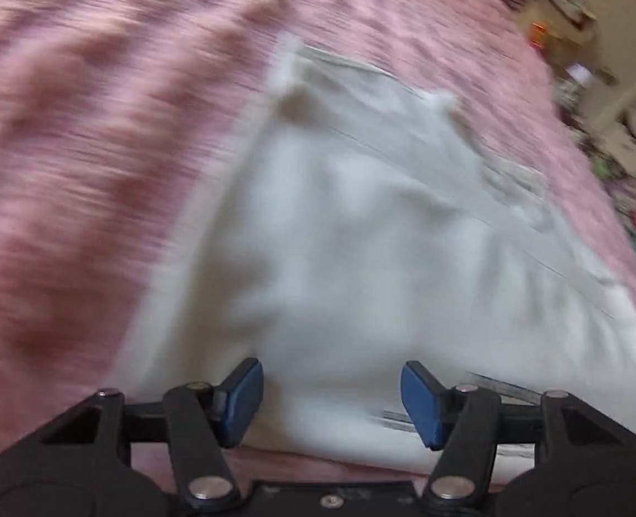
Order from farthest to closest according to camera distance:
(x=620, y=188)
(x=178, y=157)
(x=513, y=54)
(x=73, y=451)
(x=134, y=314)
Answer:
(x=620, y=188) > (x=513, y=54) > (x=178, y=157) > (x=134, y=314) > (x=73, y=451)

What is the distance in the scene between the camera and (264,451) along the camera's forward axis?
0.452ft

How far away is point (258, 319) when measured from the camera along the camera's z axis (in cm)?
16.2

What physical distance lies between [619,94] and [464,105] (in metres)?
2.549

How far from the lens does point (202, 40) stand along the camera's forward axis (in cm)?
26.3

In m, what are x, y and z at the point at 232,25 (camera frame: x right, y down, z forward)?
(-0.071, -0.190, 0.296)

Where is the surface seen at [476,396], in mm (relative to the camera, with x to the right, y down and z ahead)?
(39, 34, 93)

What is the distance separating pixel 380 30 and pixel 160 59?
378mm

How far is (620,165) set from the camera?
2126 millimetres

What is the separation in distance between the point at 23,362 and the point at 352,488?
0.407ft

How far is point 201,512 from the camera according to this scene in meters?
0.054

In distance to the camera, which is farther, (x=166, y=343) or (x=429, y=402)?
(x=166, y=343)

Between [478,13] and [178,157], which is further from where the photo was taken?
[478,13]

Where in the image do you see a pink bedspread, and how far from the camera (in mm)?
(44, 157), 157 mm

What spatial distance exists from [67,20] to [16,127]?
0.109 metres

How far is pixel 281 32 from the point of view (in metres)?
0.338

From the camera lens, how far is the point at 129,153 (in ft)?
0.599

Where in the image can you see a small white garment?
[366, 252]

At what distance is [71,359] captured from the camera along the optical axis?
130 mm
